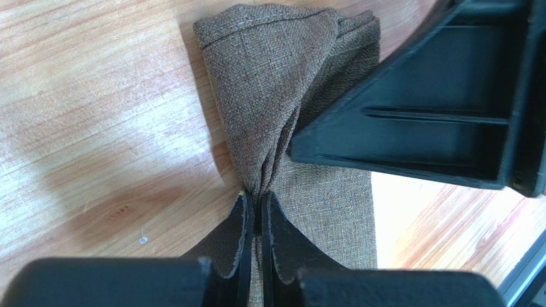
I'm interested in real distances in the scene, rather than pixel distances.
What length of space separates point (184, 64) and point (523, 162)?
0.126 m

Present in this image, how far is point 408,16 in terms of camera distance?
0.664 feet

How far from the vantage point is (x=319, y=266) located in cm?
7.4

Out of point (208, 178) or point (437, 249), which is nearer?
point (208, 178)

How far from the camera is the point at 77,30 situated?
0.108 m

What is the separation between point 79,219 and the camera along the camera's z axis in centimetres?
11.6

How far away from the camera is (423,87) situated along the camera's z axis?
0.414 feet

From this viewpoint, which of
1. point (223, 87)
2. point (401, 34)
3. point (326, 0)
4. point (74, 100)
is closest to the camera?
point (74, 100)

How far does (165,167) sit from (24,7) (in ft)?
0.229

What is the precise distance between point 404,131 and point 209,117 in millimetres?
80

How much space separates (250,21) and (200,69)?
29 mm

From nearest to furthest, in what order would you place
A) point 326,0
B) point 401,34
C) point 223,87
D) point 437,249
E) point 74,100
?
point 74,100 → point 223,87 → point 326,0 → point 401,34 → point 437,249

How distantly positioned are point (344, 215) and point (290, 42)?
3.93 inches

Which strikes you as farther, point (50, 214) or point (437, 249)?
point (437, 249)

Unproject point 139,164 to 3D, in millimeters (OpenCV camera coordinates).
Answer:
(-52, 4, 125)

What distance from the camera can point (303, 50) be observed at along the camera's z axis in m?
0.146

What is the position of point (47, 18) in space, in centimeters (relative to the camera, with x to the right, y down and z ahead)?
(-7.3, -4.4, 10.3)

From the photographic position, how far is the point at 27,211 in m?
0.107

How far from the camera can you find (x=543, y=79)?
0.103 meters

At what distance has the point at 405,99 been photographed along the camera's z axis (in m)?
0.129

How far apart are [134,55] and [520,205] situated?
39.0 cm

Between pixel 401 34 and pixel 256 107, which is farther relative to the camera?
pixel 401 34

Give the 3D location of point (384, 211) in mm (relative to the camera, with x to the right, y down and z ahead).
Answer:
(73, 38, 217)
